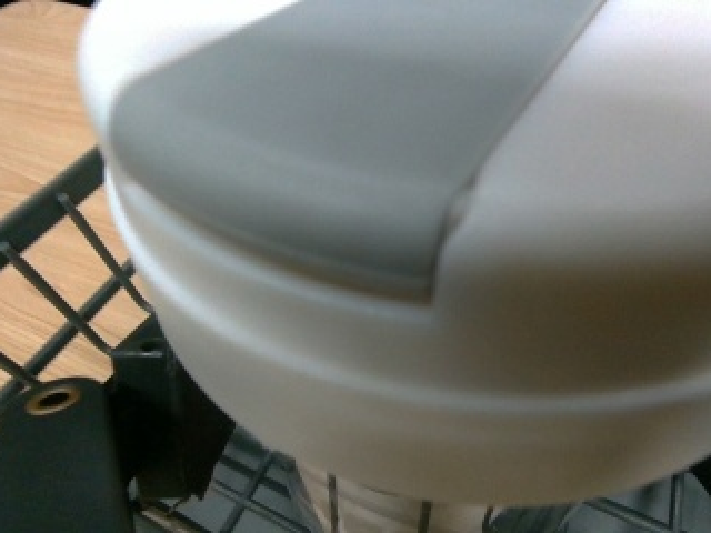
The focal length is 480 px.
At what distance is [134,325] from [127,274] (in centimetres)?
6.4

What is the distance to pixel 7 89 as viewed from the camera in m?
0.363

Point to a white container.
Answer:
(494, 334)

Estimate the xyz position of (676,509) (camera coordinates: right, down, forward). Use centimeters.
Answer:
(10.8, 8.2, 15.5)

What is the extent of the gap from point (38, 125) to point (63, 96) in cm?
3.4

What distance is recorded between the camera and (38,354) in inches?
5.84

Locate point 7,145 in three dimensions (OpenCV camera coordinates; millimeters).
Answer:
(-222, -78, 321)

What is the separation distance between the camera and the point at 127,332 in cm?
22.3

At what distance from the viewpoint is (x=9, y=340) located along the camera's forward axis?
0.228 meters

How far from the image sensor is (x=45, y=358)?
14.9 cm

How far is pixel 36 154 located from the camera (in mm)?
314

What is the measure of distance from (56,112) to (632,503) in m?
0.398

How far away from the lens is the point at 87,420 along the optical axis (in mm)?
63

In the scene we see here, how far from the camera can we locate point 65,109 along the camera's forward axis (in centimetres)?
34.3

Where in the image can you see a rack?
(38, 276)
